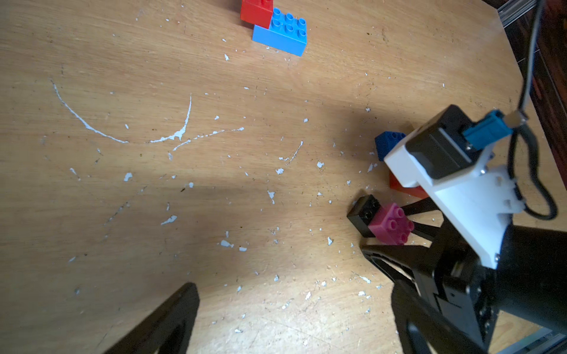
1. Someone meant to say 'the left one' of the blue brick seen at (284, 36) and the lego seen at (390, 226), as the camera sees them, but said 'the right one' by mistake. Which did they intend, the blue brick seen at (284, 36) or the lego seen at (390, 226)?
A: the blue brick
B: the lego
A
2. If the lego seen at (390, 226) is dragged toward the blue brick seen at (284, 36), which side of the lego seen at (390, 226) trails, right or left?
A: left
B: right
B
